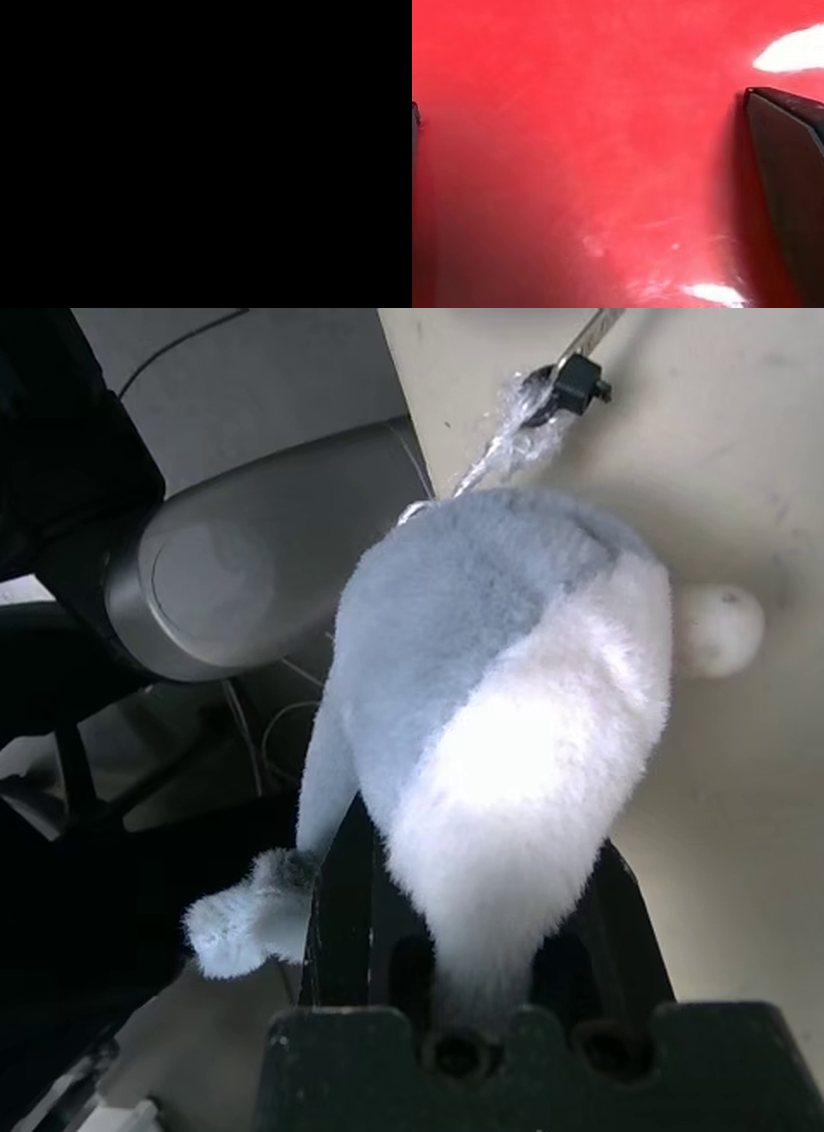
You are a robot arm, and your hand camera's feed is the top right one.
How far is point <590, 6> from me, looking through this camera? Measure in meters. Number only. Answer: 0.127
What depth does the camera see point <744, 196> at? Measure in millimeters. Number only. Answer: 118
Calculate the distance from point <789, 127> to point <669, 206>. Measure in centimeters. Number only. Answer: 2.7
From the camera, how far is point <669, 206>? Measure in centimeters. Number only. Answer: 11.6
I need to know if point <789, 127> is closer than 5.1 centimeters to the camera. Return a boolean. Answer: False
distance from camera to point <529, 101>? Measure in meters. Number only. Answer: 0.119
